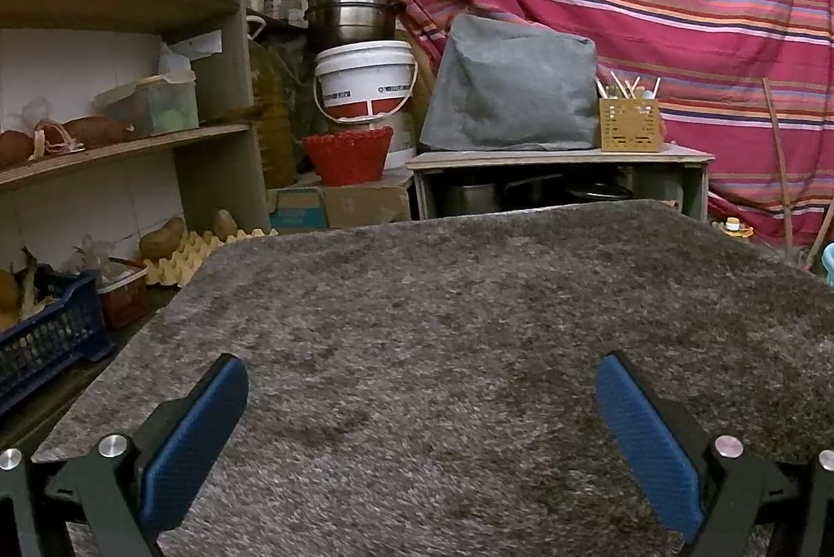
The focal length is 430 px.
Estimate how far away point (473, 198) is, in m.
1.11
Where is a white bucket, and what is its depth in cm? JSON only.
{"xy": [367, 80], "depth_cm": 112.6}
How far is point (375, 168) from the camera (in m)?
1.04
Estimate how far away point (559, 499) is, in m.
0.17
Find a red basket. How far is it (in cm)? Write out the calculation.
Position in the image: (348, 158)
Endpoints: (312, 162), (387, 153)
Span in the image = √((387 − 312)² + (162 − 153)²) = 76 px
Physical span ≈ 18.5 cm
Depth = focal length × physical span / span in the image = 430 × 18.5 / 76 = 104.7 cm
